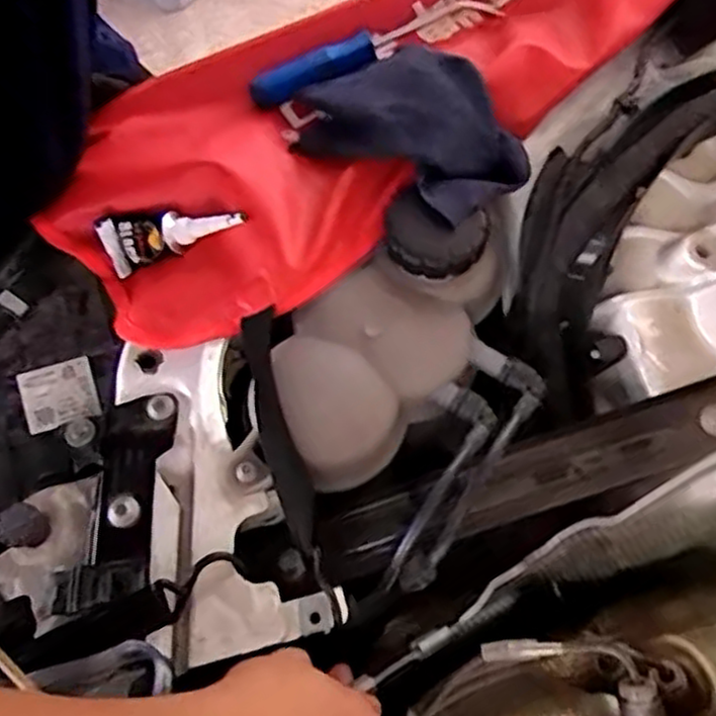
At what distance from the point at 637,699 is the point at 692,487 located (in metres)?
0.114

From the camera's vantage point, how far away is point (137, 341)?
0.493 metres

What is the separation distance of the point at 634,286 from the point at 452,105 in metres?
0.173

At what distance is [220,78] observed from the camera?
58.6cm

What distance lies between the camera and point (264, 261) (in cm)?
49.7

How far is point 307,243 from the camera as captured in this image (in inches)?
19.54

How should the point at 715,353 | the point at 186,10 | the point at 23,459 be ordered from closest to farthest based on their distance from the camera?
the point at 715,353 < the point at 23,459 < the point at 186,10

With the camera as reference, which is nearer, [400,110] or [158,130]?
[400,110]

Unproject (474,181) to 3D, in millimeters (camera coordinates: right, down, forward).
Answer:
(78, -118, 496)

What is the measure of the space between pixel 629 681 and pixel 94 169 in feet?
1.585

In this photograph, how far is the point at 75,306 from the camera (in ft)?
1.801

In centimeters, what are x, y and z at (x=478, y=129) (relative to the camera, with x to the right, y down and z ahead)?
(8.3, -15.7, 50.9)

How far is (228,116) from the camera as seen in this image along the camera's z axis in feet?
1.883

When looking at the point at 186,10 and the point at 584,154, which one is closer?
the point at 584,154

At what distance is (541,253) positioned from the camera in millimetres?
488

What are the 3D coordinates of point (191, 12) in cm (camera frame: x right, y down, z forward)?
(-44.0, -91.3, 195.8)

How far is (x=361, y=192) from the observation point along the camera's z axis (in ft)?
1.671

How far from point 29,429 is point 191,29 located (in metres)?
1.700

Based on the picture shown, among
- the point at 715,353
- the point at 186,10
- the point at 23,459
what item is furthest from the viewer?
the point at 186,10

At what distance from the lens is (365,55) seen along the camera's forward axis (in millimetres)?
565

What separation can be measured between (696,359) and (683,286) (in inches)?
1.88

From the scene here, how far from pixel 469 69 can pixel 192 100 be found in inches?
8.58
